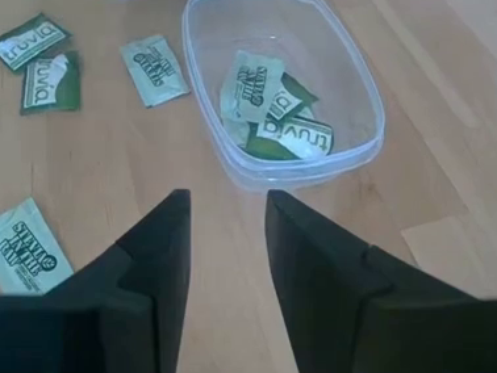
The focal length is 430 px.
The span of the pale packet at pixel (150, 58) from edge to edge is 0.034 m.
